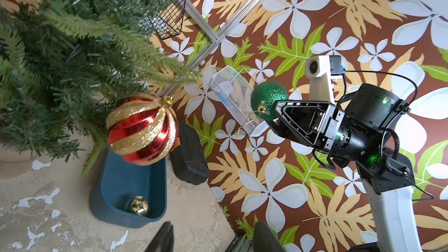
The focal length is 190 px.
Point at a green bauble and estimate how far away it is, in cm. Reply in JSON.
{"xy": [270, 92], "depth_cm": 27.9}
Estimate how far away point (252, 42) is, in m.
0.833
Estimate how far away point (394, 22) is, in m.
0.618
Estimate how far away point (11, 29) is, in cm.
18.0
